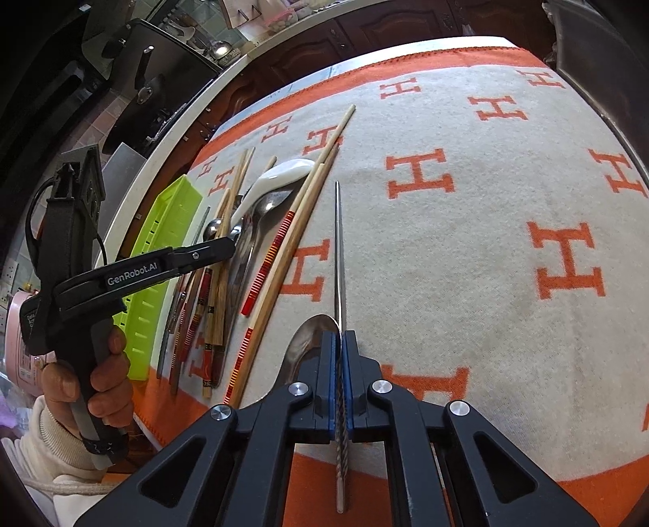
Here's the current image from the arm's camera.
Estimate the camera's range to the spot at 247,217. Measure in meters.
0.210 m
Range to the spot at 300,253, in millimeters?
181 mm
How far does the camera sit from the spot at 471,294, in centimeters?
11.5 cm
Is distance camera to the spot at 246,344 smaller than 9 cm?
nope
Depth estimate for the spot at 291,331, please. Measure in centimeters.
15.9 cm
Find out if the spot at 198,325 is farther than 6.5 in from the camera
yep
